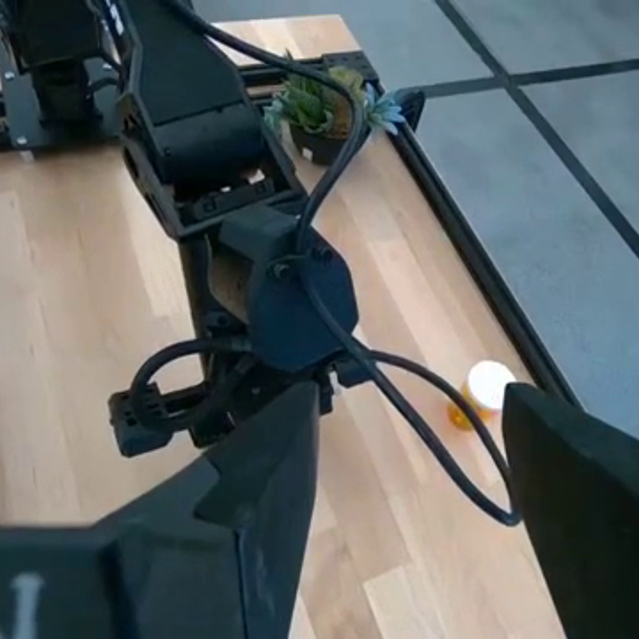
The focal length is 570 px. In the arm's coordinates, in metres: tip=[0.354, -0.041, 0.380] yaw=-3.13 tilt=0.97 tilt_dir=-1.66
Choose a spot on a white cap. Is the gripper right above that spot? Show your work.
White cap: at (489, 375)
Where the gripper would land: (283, 628)
Offset right in the image ≈ 0.162 m
Offset up in the image ≈ 0.195 m
Image right, in the arm's axes = (cos(yaw), sin(yaw)) = (cos(-3.13), sin(-3.13)) = (-1.000, -0.012)
Image up, in the arm's axes = (-sin(yaw), cos(yaw)) = (0.012, -1.000)
Move = offset right * image right + offset up * image up = 0.162 * (-1.000, -0.012) + 0.195 * (0.012, -1.000) = (-0.160, -0.197) m
Target = tip + move = (0.354, -0.041) + (-0.160, -0.197) = (0.194, -0.238) m
Distance to move = sqrt((-0.160)^2 + (-0.197)^2) = 0.254 m
Lined up (within 0.02 m)? 0.254 >= 0.02, so no
